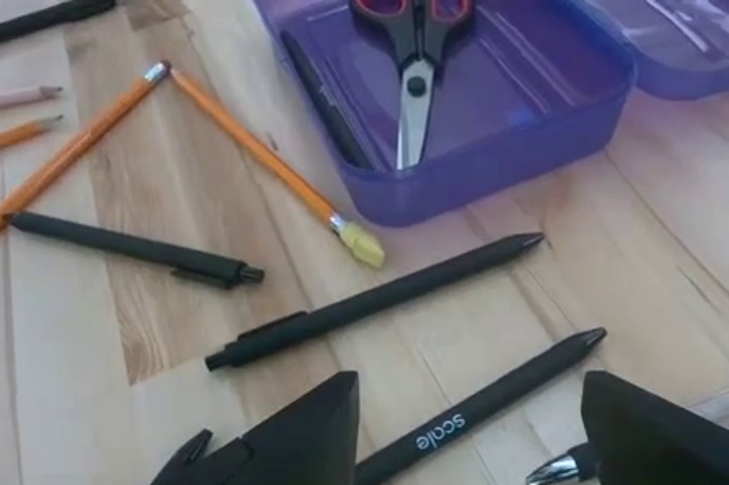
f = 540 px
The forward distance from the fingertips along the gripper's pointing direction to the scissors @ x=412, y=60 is 223 mm.
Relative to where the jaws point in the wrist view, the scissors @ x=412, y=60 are 76 mm up.
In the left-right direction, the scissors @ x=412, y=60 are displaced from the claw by 18 mm to the left.
